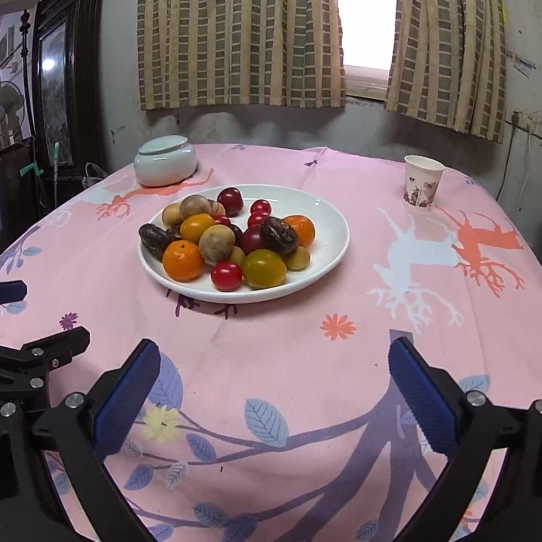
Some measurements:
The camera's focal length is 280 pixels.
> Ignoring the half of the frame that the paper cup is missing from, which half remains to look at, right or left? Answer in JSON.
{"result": "right"}
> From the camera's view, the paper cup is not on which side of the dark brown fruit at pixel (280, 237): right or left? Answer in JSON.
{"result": "left"}
